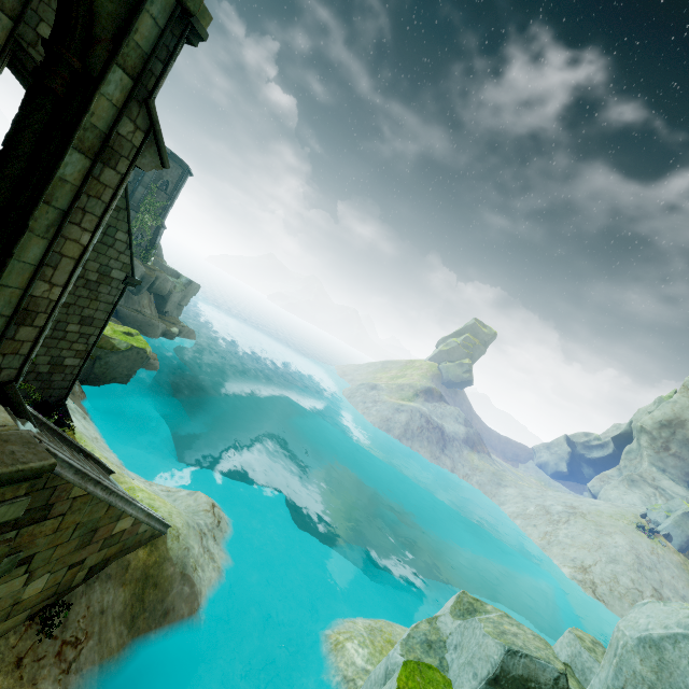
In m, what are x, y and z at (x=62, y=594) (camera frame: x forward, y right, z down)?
(7.17, -5.86, 5.21)

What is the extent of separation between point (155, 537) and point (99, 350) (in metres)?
11.0

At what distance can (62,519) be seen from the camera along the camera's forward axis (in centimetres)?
615

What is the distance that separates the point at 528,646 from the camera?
730 cm

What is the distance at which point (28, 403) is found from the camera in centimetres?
1077

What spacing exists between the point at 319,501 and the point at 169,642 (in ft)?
85.6

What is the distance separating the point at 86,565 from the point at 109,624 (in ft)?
5.26

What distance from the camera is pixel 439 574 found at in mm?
28094

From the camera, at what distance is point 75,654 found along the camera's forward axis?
7070mm

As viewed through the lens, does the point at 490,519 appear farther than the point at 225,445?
Yes

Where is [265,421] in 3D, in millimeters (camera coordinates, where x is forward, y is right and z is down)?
(43531, -9999, 9727)

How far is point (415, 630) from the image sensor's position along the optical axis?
8.68 meters

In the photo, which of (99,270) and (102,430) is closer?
(99,270)

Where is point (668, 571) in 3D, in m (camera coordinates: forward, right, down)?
(30.08, 28.25, 19.79)

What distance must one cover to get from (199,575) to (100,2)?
502 inches

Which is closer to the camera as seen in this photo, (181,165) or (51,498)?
(51,498)

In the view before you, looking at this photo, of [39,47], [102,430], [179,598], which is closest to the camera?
[39,47]

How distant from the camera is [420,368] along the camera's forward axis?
233 ft

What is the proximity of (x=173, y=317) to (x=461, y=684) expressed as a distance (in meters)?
37.8

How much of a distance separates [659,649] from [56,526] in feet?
30.2

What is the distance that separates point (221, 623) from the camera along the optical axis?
32.9 feet

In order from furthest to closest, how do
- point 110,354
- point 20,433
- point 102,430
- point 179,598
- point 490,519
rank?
point 490,519 > point 110,354 > point 102,430 > point 179,598 > point 20,433

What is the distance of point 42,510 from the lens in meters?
5.68
